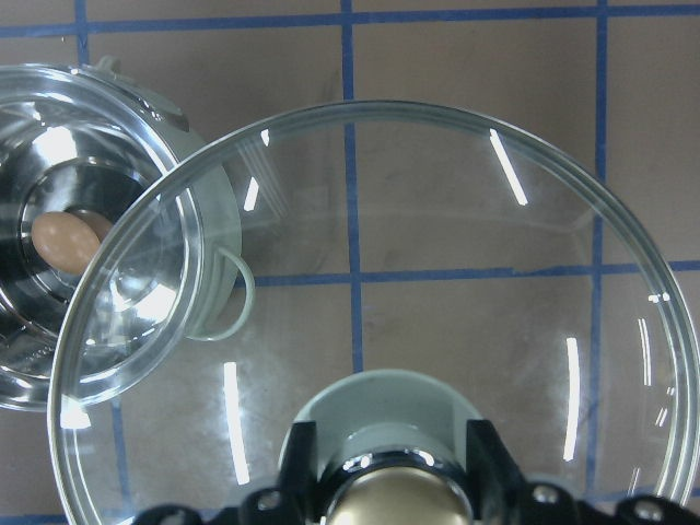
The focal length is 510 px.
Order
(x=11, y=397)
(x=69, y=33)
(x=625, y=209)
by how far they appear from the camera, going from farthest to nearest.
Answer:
(x=69, y=33), (x=11, y=397), (x=625, y=209)

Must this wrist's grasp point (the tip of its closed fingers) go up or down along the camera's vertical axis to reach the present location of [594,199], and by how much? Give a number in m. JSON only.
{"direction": "up", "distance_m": 0.082}

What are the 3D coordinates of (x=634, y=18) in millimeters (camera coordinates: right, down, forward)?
(257, -223, 465)

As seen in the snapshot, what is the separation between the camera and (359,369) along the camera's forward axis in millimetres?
494

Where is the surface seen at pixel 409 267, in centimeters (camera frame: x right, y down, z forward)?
(5.1, 0.8, 48.3)

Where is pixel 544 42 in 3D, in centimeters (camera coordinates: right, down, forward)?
(17.3, -20.1, 46.6)

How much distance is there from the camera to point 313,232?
1.549 ft

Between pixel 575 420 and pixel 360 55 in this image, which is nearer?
pixel 360 55

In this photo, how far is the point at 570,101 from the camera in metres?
0.472

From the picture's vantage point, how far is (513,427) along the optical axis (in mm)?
476

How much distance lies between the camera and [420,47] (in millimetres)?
464

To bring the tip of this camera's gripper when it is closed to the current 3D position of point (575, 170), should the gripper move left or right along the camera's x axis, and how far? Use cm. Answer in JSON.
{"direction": "right", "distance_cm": 6.8}

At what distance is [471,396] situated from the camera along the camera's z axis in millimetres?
481

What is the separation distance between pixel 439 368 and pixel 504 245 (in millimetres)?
134

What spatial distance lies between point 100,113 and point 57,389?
0.760 feet

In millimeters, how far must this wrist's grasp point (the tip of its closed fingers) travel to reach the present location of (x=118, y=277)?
116

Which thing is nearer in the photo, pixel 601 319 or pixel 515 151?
pixel 515 151

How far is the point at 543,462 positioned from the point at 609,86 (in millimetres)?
364

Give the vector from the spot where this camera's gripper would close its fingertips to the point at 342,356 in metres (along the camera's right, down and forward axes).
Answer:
(-0.024, 0.034, 0.332)

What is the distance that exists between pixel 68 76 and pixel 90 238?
12.7 centimetres

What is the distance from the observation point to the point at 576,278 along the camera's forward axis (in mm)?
486

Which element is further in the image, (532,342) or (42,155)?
(532,342)

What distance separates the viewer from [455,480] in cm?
13.0

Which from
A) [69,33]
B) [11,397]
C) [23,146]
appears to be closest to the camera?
[11,397]

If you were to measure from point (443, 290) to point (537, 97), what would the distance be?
200 mm

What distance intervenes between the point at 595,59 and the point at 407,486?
0.468 m

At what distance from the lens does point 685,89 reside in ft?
1.552
